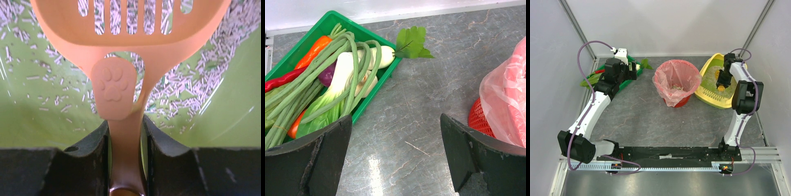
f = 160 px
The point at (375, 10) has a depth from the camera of fifty centimetres.
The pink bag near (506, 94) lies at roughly twenty centimetres from the camera.
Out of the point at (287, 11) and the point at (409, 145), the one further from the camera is the point at (287, 11).
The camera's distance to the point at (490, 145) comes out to eight centimetres.
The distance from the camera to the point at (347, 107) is thirty-two centimetres.
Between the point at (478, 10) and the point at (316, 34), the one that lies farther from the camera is the point at (478, 10).
